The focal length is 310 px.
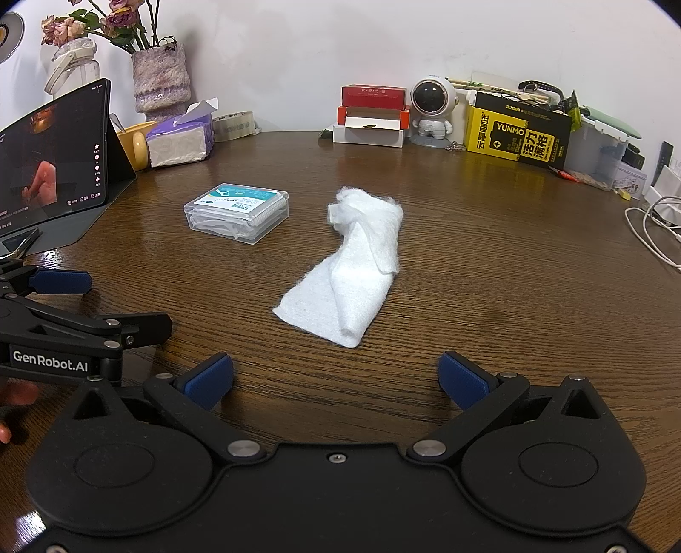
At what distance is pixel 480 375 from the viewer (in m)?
0.094

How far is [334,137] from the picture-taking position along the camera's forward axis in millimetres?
500

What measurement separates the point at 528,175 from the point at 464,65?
24.9 centimetres

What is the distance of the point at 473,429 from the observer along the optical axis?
0.199 ft

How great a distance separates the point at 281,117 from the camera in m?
0.602

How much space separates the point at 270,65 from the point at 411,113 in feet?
1.011

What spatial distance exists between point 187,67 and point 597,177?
0.910 metres

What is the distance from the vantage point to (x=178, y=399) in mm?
70

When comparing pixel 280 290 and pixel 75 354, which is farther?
pixel 280 290

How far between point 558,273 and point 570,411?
0.627ft

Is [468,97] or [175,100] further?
[175,100]

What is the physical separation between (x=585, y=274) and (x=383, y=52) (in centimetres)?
51.7

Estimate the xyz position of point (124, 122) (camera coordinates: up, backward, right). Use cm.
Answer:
(43.3, -64.6, -58.0)

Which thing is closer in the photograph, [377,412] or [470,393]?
[470,393]

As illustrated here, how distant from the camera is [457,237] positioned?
0.838ft

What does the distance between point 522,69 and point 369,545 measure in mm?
677

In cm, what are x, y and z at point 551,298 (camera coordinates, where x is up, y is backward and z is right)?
(-1.3, -19.2, 15.8)

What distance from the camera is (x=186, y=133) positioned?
0.420 metres

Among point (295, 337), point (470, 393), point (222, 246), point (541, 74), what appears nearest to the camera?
point (470, 393)

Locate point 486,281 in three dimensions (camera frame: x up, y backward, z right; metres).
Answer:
(-0.001, -0.209, 0.108)

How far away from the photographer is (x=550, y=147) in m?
0.430

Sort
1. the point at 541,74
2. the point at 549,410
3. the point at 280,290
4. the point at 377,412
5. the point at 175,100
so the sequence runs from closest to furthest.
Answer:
the point at 549,410
the point at 377,412
the point at 280,290
the point at 541,74
the point at 175,100

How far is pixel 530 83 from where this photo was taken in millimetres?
418
